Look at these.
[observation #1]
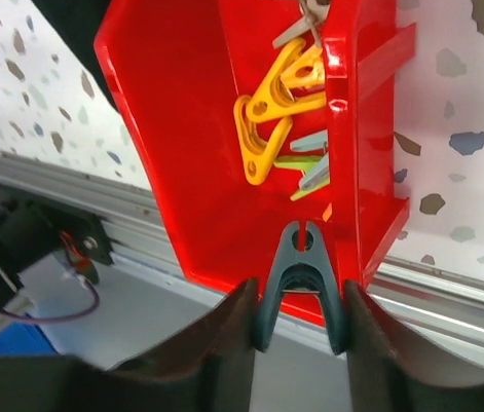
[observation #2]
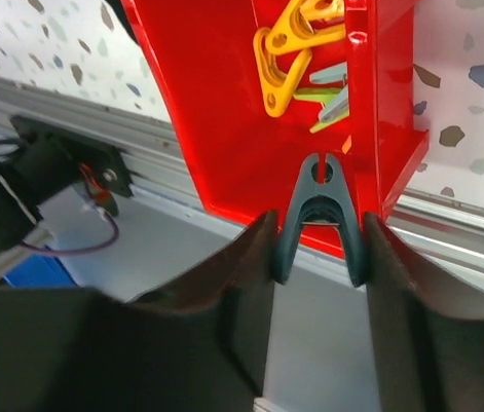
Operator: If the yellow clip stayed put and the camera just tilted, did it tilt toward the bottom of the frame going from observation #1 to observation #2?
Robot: yes
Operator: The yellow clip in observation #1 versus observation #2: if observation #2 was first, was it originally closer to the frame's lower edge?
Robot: no
